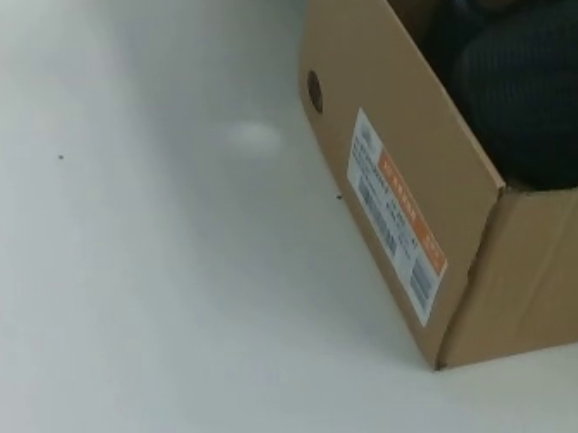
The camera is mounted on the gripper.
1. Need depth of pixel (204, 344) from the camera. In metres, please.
Approximately 0.502 m.
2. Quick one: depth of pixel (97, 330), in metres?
About 0.501 m from the camera.
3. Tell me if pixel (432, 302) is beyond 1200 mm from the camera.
No
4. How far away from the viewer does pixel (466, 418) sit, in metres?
About 0.488 m from the camera.
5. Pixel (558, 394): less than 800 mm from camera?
Yes
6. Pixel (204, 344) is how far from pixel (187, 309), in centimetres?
Roughly 2.3 cm in a straight line.
